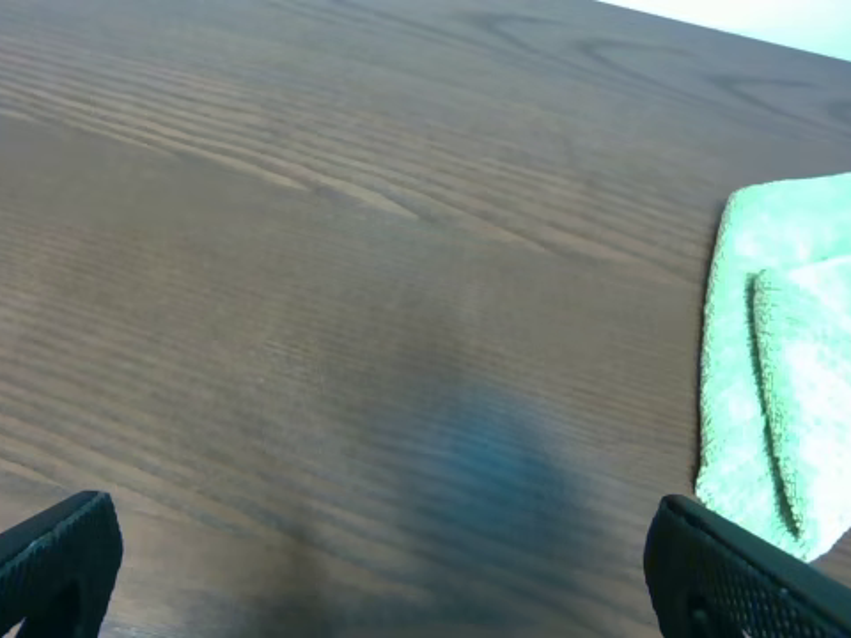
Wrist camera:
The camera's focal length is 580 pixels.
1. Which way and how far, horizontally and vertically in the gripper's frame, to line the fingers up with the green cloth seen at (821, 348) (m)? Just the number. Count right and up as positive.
(0.225, -0.067)
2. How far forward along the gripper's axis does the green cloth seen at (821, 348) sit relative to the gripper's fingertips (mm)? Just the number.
182
